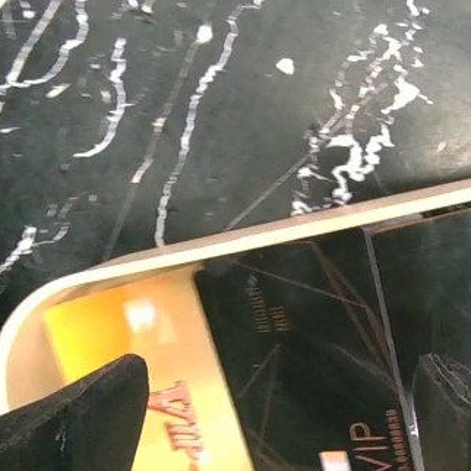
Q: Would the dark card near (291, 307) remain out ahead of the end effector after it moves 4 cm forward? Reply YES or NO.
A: NO
